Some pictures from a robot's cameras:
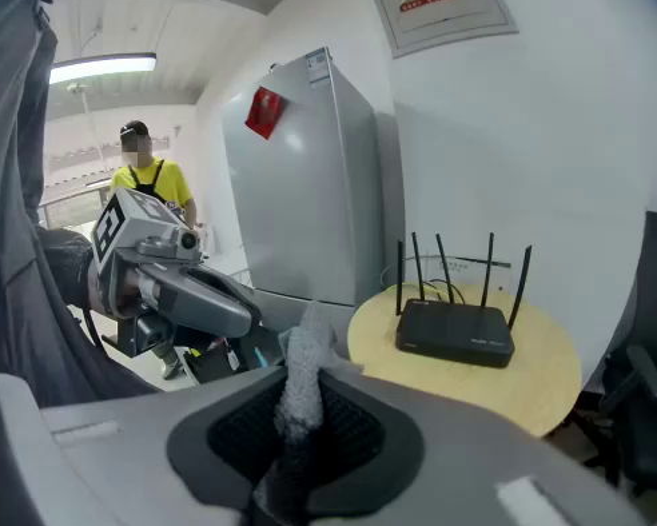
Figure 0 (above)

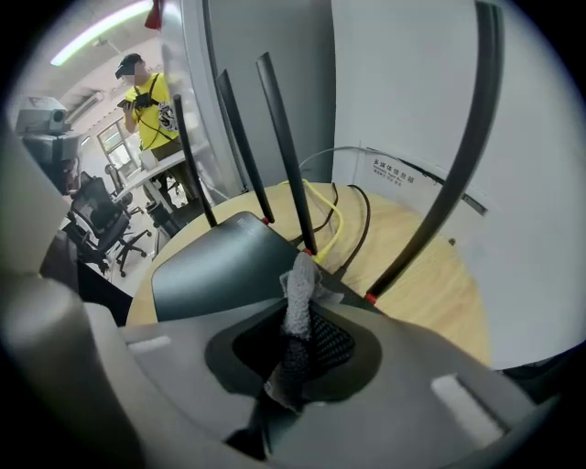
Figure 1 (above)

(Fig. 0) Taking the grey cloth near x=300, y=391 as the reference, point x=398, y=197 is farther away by 89.5 centimeters.
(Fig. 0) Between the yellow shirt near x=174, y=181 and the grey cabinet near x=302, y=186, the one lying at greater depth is the yellow shirt.
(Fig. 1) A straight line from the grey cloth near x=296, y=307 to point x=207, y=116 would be 37.1 centimeters long.
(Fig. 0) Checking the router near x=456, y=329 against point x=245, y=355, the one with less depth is the router near x=456, y=329.
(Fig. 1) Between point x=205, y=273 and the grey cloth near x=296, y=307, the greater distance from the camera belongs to point x=205, y=273.
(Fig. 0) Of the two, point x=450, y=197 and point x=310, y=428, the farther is point x=450, y=197.
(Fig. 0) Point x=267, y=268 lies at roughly 83.3 centimeters from the camera.
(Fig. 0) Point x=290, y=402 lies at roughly 8.3 centimeters from the camera.
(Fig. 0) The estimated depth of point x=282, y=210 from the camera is 69.6 centimeters.
